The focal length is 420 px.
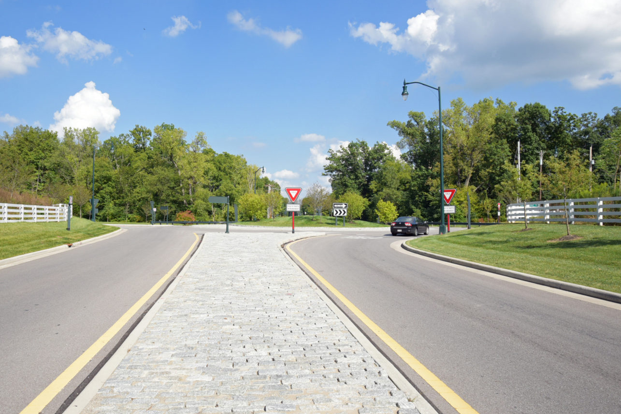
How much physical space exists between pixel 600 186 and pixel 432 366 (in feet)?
93.2

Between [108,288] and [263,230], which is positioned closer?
[108,288]

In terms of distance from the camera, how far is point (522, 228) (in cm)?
2144

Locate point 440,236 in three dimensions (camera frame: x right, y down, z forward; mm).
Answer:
(7345, 1674, 23863)

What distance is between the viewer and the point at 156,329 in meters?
5.64

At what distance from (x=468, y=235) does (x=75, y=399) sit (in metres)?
21.5

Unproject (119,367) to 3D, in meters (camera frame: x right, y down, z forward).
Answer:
(-1.96, 1.65, 4.21)

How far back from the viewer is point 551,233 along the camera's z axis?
18.1 m

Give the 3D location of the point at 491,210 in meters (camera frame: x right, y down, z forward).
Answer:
(25.62, 0.51, 60.17)

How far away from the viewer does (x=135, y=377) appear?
393 cm

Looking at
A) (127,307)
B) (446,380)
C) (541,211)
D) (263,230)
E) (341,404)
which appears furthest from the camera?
(263,230)

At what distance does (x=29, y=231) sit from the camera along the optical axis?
74.0 feet

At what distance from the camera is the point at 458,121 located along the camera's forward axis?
216 feet

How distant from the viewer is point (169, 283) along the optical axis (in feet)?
30.4

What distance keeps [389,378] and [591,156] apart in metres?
84.8

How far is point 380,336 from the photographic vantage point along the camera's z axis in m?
5.50

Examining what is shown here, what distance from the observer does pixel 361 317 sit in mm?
6559

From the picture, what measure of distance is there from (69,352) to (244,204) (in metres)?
72.4

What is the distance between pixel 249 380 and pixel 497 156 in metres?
66.3

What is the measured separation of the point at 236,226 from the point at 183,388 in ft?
137

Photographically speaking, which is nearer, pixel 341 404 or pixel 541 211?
pixel 341 404

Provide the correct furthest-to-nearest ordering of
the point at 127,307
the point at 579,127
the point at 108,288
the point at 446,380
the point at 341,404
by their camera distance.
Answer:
the point at 579,127, the point at 108,288, the point at 127,307, the point at 446,380, the point at 341,404

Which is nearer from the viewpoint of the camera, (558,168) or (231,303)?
(231,303)
